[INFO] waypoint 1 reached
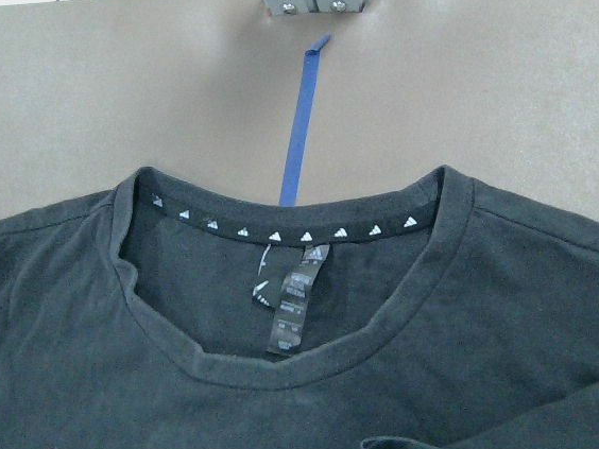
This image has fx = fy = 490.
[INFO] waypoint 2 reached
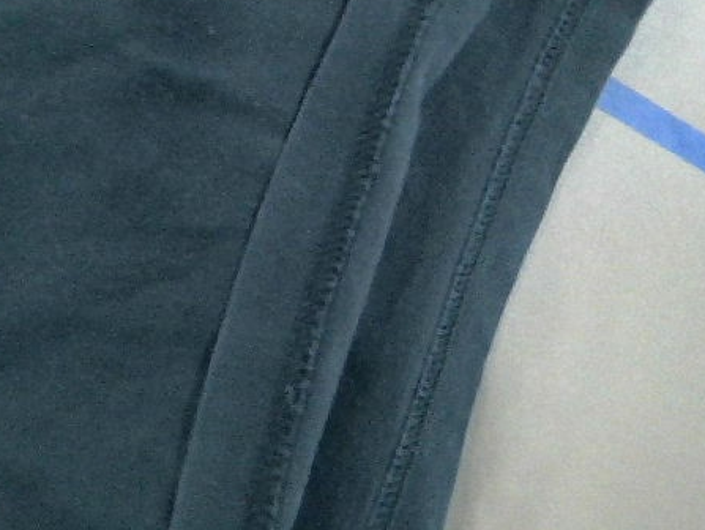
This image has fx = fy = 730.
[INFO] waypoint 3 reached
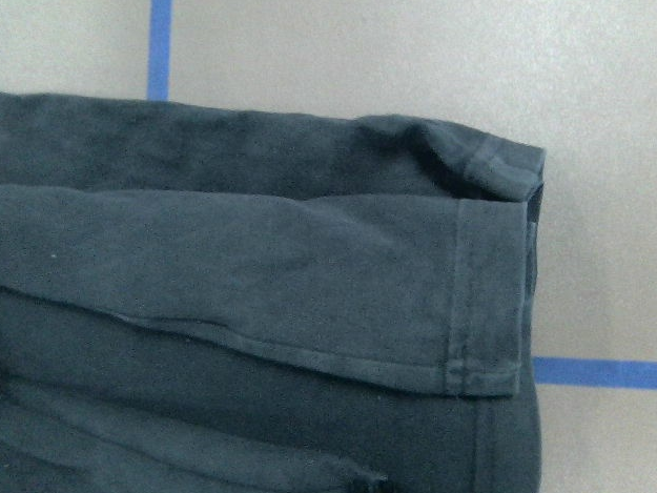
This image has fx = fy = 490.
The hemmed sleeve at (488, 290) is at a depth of 169 millimetres.
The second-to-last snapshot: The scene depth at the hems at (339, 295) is 164 millimetres.
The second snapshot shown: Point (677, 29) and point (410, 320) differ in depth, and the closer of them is point (410, 320).
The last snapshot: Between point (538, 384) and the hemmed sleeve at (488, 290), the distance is 44 millimetres.
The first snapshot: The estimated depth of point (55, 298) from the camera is 298 millimetres.
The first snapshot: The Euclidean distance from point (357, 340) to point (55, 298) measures 186 millimetres.
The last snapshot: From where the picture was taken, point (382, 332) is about 175 millimetres away.
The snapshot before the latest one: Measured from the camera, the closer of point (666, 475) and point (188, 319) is point (188, 319).
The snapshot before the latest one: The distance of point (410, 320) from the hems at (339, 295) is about 21 millimetres.
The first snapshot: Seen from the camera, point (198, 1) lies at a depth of 357 millimetres.
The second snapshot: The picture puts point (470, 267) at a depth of 183 millimetres.
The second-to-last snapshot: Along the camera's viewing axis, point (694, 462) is 205 millimetres out.
